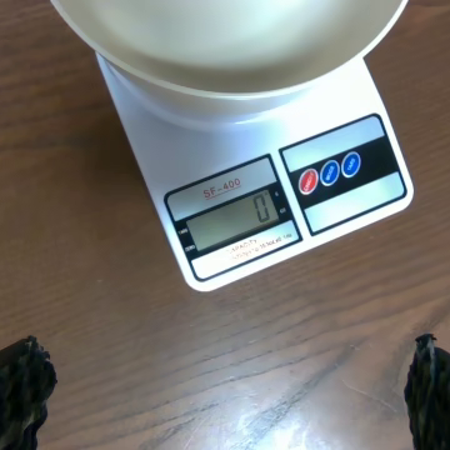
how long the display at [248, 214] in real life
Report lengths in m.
It measures roughly 0.050m.

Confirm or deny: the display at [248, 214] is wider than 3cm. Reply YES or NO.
NO

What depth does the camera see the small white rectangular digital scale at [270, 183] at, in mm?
It's 240mm away.

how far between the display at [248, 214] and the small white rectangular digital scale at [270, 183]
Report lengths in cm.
roughly 2.3cm

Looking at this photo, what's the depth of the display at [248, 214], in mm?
Looks like 238mm.

